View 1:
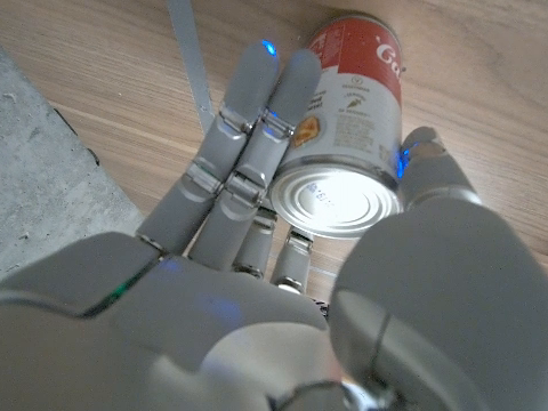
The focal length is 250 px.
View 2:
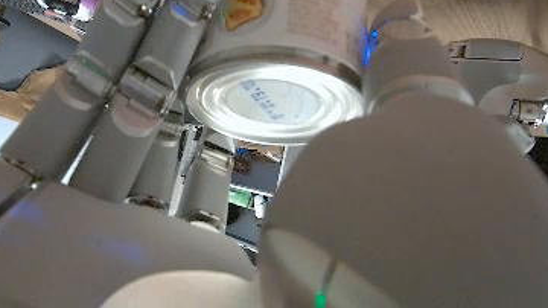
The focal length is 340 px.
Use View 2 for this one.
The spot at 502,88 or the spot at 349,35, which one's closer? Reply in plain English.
I'd say the spot at 349,35.

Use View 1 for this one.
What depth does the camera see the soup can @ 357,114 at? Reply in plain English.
4.0 inches or so.

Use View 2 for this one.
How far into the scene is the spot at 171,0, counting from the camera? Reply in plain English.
It's about 3.4 inches away.

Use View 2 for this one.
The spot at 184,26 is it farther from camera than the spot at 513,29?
no

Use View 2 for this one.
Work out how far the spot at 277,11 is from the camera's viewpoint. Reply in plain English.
Around 3.9 inches.

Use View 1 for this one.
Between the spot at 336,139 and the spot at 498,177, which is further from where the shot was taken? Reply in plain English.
It would be the spot at 498,177.

